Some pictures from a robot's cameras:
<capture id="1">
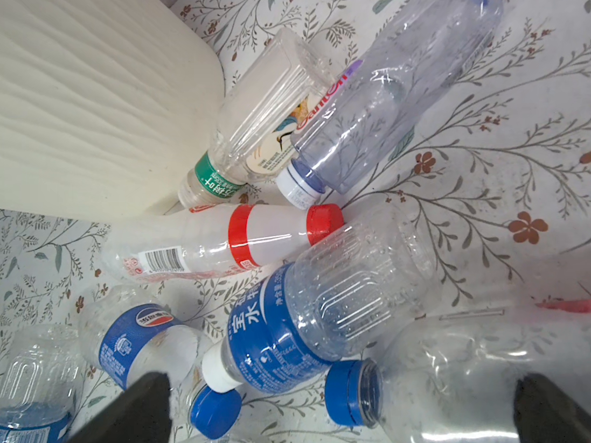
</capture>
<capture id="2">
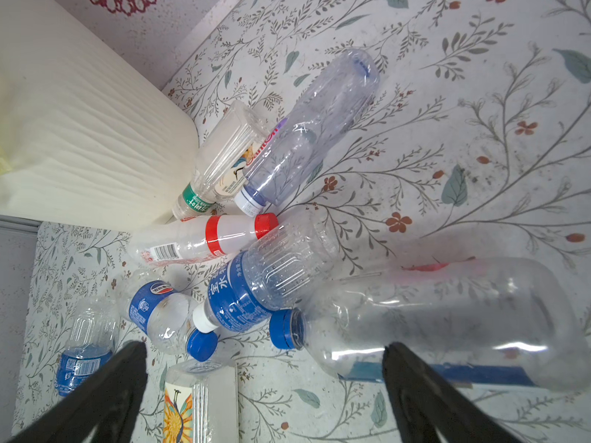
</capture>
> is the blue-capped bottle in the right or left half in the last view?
left
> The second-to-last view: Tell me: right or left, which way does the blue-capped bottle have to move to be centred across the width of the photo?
left
